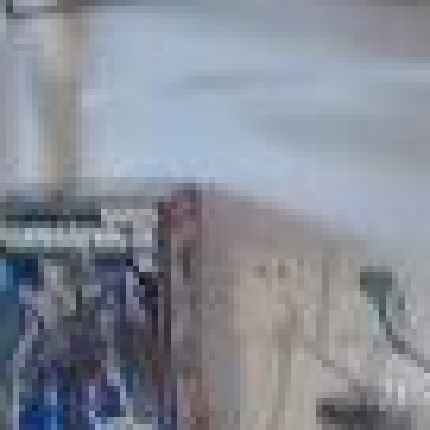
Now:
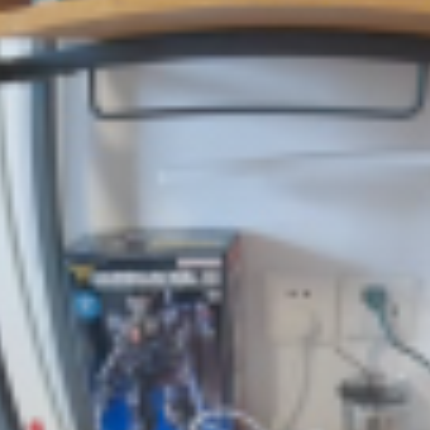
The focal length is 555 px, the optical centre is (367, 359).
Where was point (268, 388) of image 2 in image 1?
[230, 399]
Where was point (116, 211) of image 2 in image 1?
[54, 160]
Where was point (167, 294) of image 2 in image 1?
[88, 258]
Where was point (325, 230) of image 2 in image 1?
[311, 186]
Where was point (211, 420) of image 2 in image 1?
out of view
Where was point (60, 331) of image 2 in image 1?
out of view
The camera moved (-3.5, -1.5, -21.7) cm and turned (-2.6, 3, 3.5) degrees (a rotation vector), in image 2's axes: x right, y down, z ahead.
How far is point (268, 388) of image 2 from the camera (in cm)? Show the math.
Same point in image 1: (230, 399)
Lens distortion: small
With the camera's turn undone = (230, 399) rotated by (2.6, -3, -3.5) degrees = (201, 383)
Disparity in x = 201 - 268 = -67 px
Pixels from centre = 201 - 367 = -166 px
Depth = (focal length · move right - pixels from centre · move ahead) / disparity = (555 · (-3.5) - (-166) · (-21.7)) / (-67) = (-1942.5 - 3602.2) / (-67) = -5544.7 / (-67) = 82.8 cm
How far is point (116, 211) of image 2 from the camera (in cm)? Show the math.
Same point in image 1: (54, 160)
Lens distortion: too large to triangulate
Depth by eye ≈ 68.8 cm
